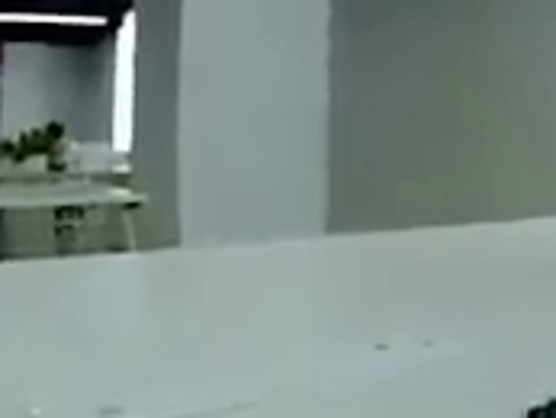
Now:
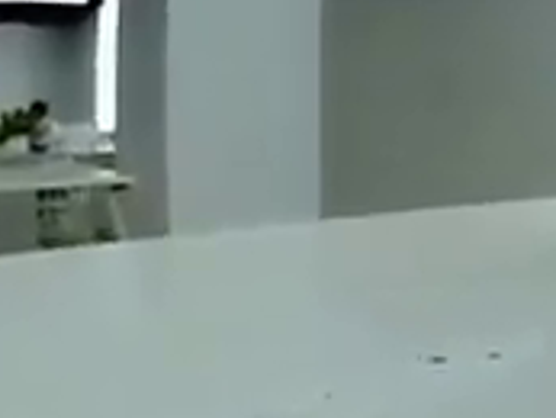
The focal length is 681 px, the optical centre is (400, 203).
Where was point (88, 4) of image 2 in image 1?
[106, 26]
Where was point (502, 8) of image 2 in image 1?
[507, 34]
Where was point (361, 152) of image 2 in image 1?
[368, 175]
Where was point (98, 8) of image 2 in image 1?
[116, 30]
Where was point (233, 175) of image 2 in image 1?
[243, 195]
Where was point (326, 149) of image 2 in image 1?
[336, 172]
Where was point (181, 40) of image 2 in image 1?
[194, 64]
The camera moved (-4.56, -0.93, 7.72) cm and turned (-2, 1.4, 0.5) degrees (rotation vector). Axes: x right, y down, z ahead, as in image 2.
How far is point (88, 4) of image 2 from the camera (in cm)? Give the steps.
In image 1: (106, 26)
Lens distortion: too large to triangulate
Estimated depth ≈ 488.2 cm
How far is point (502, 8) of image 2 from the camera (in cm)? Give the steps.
In image 1: (507, 34)
Lens distortion: too large to triangulate
Estimated depth ≈ 293.0 cm
